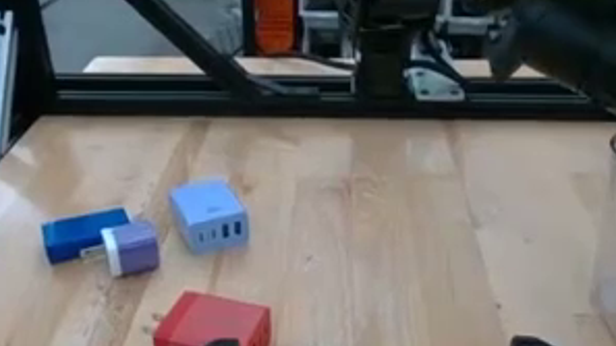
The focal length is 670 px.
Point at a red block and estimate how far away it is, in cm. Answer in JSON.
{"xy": [206, 318], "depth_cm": 38.8}
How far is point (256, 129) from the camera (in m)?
0.67
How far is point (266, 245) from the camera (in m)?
0.50
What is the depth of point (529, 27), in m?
0.38
